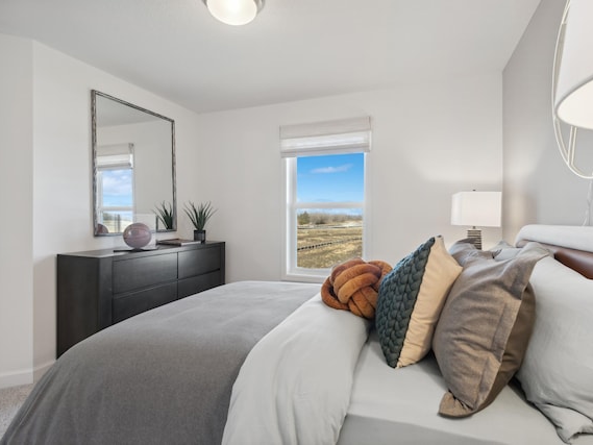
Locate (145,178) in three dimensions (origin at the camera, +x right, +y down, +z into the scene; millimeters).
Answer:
(-1561, -453, 3123)

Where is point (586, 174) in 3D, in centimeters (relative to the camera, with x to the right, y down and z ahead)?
(129, -21, 129)

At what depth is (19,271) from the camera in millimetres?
2222

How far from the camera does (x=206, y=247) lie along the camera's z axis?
10.9 ft

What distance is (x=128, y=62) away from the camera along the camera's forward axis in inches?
101

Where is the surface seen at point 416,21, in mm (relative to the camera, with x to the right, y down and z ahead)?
(810, -1354, 1985)

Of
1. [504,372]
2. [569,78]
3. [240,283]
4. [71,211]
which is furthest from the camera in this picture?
[71,211]

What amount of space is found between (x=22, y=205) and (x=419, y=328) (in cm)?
275

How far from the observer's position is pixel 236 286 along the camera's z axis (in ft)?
6.57

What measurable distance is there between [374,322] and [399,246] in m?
1.80

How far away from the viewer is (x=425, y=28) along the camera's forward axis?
2.06 metres

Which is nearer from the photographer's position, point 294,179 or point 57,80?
point 57,80

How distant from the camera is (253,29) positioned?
2.11 metres

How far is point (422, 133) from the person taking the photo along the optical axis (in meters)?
2.90

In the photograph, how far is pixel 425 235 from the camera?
115 inches

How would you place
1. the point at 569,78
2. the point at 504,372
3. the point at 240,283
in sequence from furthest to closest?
the point at 240,283, the point at 504,372, the point at 569,78

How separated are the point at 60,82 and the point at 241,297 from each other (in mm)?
2326

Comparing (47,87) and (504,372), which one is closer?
(504,372)

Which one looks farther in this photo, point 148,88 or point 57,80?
point 148,88

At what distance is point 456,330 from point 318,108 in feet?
9.49

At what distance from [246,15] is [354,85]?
146 centimetres

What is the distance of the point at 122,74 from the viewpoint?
9.18 ft

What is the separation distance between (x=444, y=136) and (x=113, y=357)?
9.91ft
